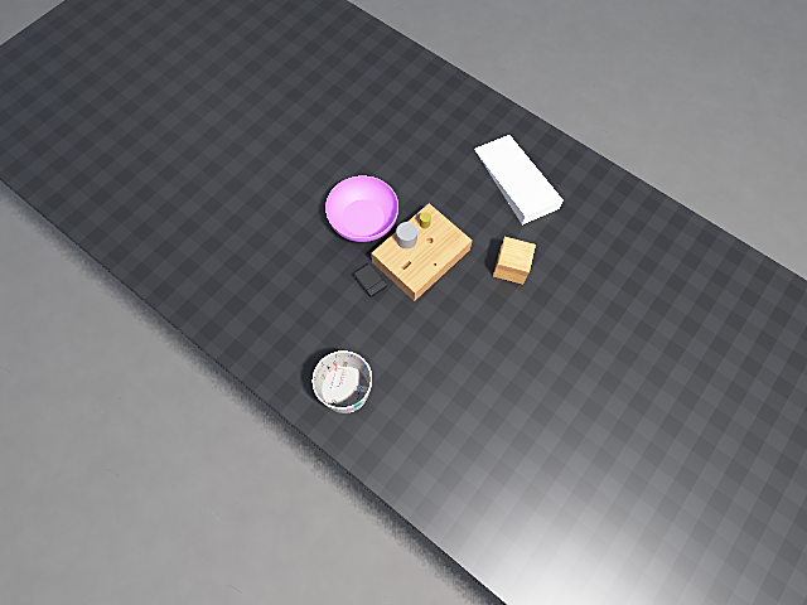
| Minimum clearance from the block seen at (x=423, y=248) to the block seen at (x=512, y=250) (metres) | 0.037 m |
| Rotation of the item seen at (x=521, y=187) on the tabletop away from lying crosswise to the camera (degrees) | 64° |
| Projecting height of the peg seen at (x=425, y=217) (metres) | 0.017 m |
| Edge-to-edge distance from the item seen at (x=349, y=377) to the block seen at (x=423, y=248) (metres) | 0.109 m |
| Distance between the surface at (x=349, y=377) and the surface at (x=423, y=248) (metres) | 0.185 m |
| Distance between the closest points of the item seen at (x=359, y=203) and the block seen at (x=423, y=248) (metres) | 0.008 m |
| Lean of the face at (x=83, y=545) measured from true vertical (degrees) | 90° |
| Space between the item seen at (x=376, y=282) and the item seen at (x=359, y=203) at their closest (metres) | 0.029 m |
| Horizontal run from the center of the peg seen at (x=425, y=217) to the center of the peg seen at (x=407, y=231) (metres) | 0.033 m |
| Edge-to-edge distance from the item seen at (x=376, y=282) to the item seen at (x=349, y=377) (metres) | 0.091 m |
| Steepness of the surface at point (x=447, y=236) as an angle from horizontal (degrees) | 0° |
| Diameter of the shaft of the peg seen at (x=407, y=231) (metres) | 0.026 m |
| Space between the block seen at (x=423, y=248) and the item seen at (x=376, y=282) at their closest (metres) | 0.005 m |
